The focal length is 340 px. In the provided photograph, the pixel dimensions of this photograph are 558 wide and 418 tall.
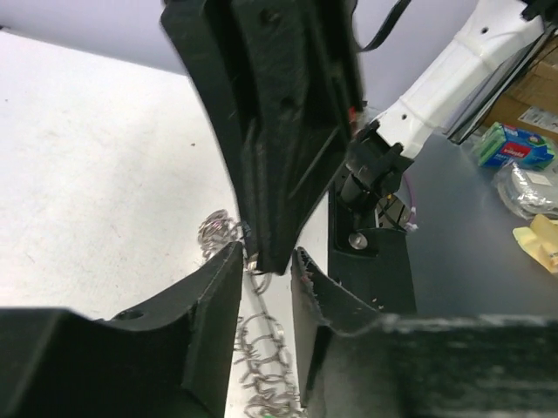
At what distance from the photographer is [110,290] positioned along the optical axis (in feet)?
1.350

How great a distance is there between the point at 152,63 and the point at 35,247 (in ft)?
1.553

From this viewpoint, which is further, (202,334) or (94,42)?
(94,42)

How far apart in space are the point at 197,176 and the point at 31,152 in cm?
24.3

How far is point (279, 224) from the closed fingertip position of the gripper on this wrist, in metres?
0.014

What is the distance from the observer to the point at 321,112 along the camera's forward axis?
157 millimetres

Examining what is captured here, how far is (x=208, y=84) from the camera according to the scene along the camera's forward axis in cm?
13.7

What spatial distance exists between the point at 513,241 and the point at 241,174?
25.40 inches

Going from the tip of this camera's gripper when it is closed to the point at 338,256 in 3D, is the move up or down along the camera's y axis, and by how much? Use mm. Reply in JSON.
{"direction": "down", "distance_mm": 48}

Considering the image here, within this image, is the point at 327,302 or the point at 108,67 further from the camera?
the point at 108,67

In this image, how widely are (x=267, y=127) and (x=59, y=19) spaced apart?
2.518ft

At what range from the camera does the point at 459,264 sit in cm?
55.6

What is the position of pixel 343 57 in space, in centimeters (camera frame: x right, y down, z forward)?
(2.9, -6.8, 14.9)

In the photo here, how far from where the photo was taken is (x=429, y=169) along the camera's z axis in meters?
0.687

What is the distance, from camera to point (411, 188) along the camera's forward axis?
63.6 cm

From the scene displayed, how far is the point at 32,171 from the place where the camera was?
1.584 feet

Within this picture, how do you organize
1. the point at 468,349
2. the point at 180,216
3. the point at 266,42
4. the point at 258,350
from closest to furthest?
the point at 468,349 → the point at 266,42 → the point at 258,350 → the point at 180,216

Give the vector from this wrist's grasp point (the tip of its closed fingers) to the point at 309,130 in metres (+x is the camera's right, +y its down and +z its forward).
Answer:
(0.020, -0.055, 0.008)

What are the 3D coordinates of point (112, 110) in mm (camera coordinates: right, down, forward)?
(-285, -178, 590)

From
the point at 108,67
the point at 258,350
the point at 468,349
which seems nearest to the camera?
the point at 468,349

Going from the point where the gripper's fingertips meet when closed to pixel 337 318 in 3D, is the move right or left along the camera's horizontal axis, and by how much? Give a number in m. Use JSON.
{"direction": "right", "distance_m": 0.018}

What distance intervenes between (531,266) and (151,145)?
679 mm

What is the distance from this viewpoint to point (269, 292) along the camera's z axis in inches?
17.96

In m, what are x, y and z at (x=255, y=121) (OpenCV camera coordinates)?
(-0.009, -0.039, 0.146)

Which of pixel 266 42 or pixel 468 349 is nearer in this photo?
pixel 468 349

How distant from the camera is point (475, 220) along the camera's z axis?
62.6 centimetres

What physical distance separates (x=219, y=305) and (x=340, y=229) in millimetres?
456
